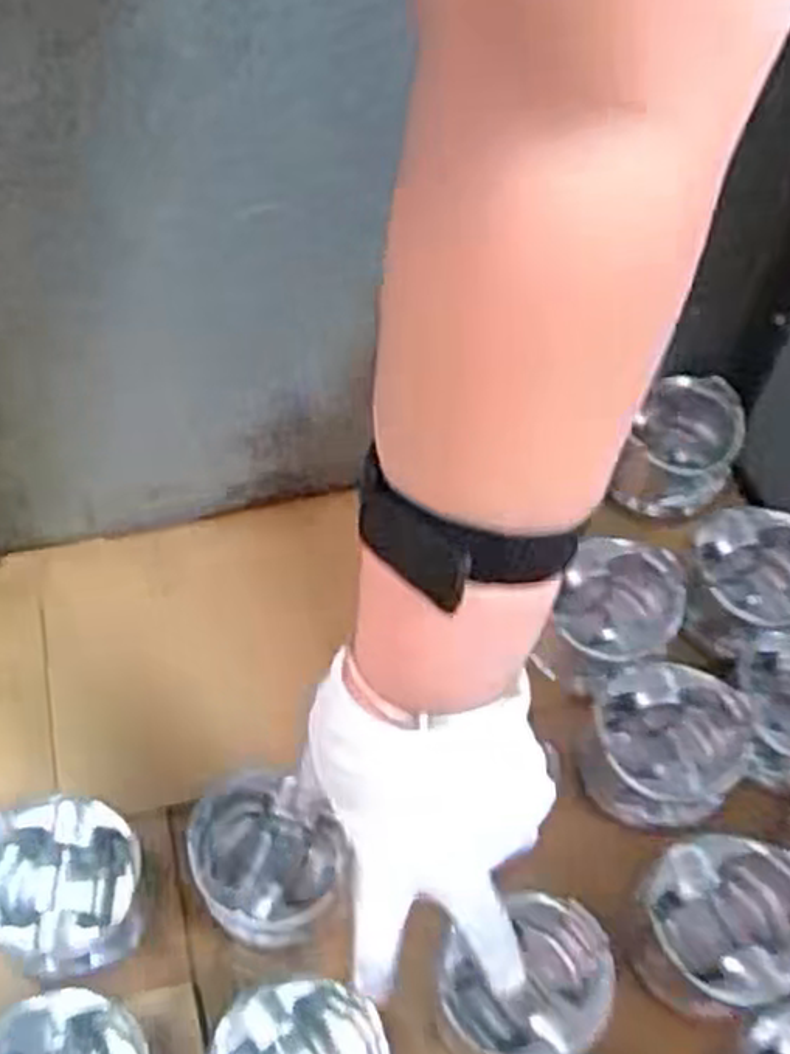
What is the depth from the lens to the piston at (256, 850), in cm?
59.1
